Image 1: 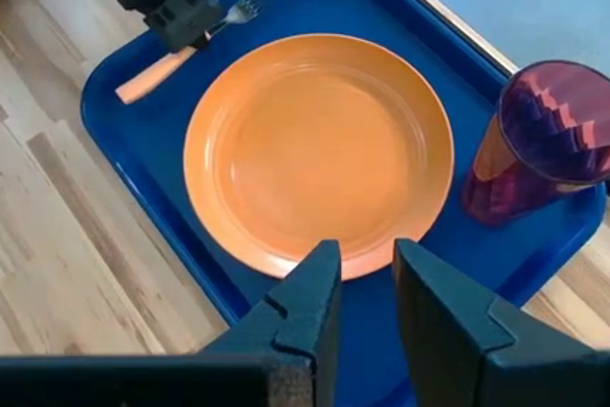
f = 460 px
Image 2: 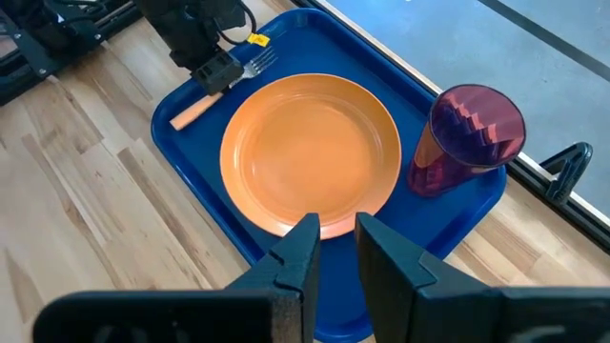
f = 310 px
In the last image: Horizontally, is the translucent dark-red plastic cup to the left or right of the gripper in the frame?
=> right
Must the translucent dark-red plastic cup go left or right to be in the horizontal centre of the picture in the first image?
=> left
